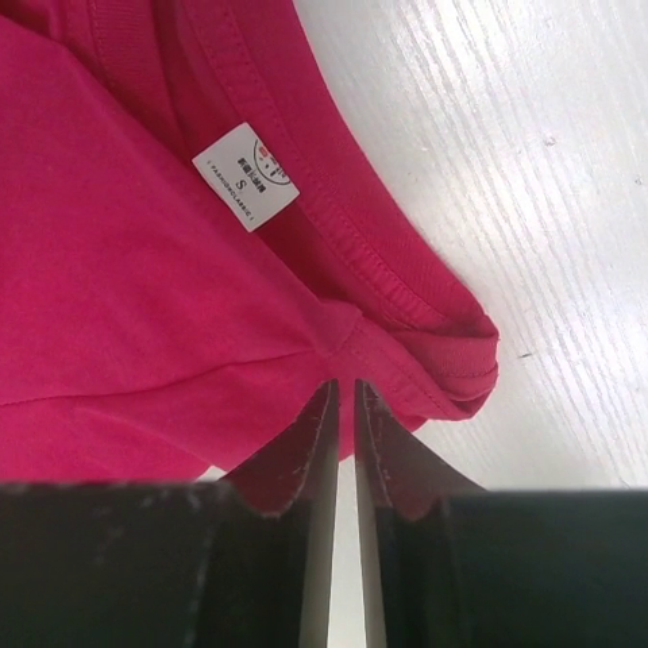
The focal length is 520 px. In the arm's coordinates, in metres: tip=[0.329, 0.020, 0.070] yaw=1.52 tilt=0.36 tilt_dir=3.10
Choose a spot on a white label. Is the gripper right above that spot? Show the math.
White label: pixel (238, 168)
Where the gripper would land: (353, 317)
Offset right in the image ≈ -0.032 m
Offset up in the image ≈ 0.054 m
Image right, in the arm's axes = (cos(yaw), sin(yaw)) = (cos(1.52), sin(1.52)) = (0.051, 0.999)
Image up, in the arm's axes = (-sin(yaw), cos(yaw)) = (-0.999, 0.051)
Move = offset right * image right + offset up * image up = -0.032 * (0.051, 0.999) + 0.054 * (-0.999, 0.051) = (-0.056, -0.029) m
Target = tip + move = (0.329, 0.020) + (-0.056, -0.029) = (0.273, -0.009) m
Length of the move = sqrt((-0.056)^2 + (-0.029)^2) = 0.063 m
Lined up (within 0.02 m)? 0.063 >= 0.02, so no
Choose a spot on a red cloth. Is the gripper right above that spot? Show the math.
Red cloth: pixel (110, 331)
Where the gripper would land: (353, 317)
Offset right in the image ≈ -0.092 m
Offset up in the image ≈ -0.009 m
Image right, in the arm's axes = (cos(yaw), sin(yaw)) = (cos(1.52), sin(1.52)) = (0.051, 0.999)
Image up, in the arm's axes = (-sin(yaw), cos(yaw)) = (-0.999, 0.051)
Move = offset right * image right + offset up * image up = -0.092 * (0.051, 0.999) + (-0.009) * (-0.999, 0.051) = (0.004, -0.092) m
Target = tip + move = (0.329, 0.020) + (0.004, -0.092) = (0.333, -0.072) m
Length of the move = sqrt(0.004^2 + (-0.092)^2) = 0.092 m
Lined up (within 0.02 m)? 0.092 >= 0.02, so no
